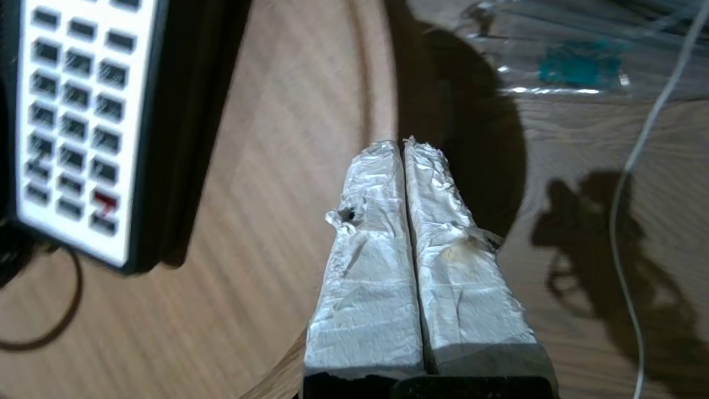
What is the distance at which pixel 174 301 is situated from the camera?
9.88 inches

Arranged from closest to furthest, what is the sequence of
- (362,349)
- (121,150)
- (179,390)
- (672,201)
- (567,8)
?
(362,349)
(121,150)
(179,390)
(567,8)
(672,201)

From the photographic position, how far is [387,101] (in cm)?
19.7

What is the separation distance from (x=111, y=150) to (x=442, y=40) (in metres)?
0.644

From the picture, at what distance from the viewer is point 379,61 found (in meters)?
0.196

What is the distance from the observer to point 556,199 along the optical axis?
29.11 inches

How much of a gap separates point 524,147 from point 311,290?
61.2cm

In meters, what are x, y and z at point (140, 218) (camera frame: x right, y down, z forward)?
(-0.100, 0.009, 0.217)

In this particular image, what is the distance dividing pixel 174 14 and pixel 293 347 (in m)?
0.160

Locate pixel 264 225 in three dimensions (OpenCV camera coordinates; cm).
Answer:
(-4.4, 1.3, 22.8)

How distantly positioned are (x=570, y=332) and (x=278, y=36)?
2.468ft

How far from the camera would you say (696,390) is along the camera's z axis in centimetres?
72.6

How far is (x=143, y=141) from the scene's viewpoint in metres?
0.204

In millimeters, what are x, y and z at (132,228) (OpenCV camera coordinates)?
(-104, 13, 217)

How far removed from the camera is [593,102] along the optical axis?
2.262 ft

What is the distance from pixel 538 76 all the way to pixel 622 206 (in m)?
0.243

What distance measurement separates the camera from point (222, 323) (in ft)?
0.788

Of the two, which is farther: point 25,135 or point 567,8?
point 567,8

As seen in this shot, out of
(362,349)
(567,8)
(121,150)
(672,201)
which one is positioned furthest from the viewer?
(672,201)

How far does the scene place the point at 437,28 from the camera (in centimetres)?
74.9

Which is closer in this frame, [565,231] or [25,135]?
[25,135]

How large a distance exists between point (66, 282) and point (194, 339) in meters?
0.095

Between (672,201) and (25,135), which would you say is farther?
(672,201)
